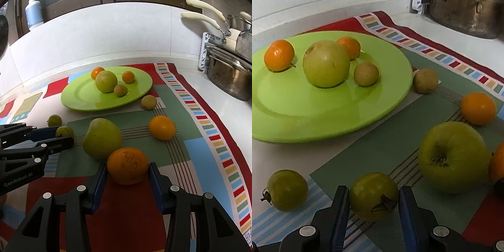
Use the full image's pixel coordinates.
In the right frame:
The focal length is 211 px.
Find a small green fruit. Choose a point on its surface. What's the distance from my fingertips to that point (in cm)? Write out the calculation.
Where the fingertips would meet: at (373, 193), depth ≈ 13.1 cm
Small green fruit: at (373, 196), depth ≈ 11.0 cm
Forward = object depth − fingertip depth = 11.0 − 13.1 = -2.1 cm
Right of the fingertips ≈ 0.0 cm
Down from the fingertips ≈ -0.4 cm
Straight-line distance = √(forward² + right² + down²) = √((-2.1)² + 0.0² + (-0.4)²) = 2.1 cm
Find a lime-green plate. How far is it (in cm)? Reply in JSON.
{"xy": [294, 125], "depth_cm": 16.8}
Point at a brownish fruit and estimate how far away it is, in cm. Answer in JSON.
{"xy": [425, 80], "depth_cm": 21.3}
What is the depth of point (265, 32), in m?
0.26
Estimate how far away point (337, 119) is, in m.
0.17
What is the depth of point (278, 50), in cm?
21.7
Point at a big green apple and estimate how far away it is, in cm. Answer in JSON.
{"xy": [453, 157], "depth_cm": 12.2}
